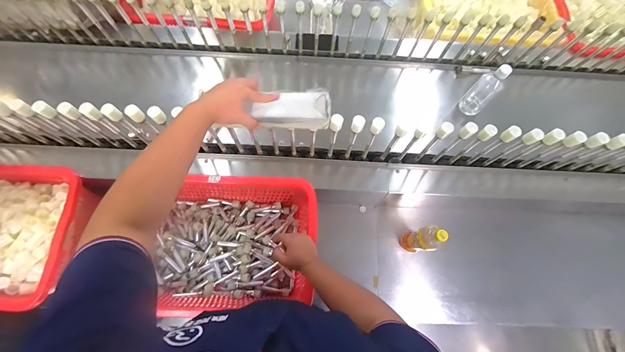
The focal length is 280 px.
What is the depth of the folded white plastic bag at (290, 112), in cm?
56.6
